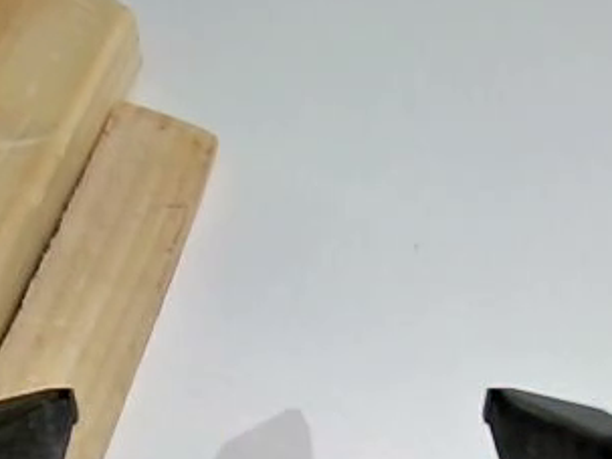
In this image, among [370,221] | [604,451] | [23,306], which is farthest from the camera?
[370,221]

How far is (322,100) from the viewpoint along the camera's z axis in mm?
184

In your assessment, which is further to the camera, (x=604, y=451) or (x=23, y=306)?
(x=23, y=306)

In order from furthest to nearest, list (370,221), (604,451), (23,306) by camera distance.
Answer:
(370,221) > (23,306) > (604,451)

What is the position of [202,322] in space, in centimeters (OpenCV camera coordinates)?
(-2.4, 2.2, 14.4)

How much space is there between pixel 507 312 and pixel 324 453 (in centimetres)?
6.5

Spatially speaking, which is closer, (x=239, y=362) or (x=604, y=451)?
(x=604, y=451)

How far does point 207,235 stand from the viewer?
0.512 ft

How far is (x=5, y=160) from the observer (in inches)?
5.41

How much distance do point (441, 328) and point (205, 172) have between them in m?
0.071

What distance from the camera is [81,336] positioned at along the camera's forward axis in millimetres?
130

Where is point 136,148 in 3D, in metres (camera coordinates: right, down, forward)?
(-0.041, -0.019, 0.156)

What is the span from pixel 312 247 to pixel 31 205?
0.065 m

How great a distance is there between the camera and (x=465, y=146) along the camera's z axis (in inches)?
7.40

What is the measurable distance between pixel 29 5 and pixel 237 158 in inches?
2.28

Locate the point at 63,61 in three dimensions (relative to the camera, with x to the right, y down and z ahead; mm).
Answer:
(-56, -38, 155)

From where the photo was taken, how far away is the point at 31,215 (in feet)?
0.443

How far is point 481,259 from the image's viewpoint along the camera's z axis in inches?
6.68

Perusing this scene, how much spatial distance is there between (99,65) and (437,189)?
9.2 centimetres

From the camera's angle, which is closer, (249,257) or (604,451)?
(604,451)

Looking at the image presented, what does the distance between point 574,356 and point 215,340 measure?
0.313 feet

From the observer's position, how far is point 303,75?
187mm

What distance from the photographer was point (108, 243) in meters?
0.142
